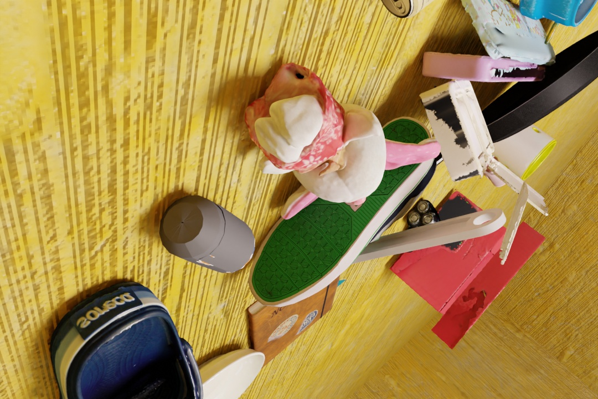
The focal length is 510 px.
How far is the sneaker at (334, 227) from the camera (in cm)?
51.8
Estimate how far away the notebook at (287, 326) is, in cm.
75.2
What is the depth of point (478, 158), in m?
0.50
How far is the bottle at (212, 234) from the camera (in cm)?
39.3
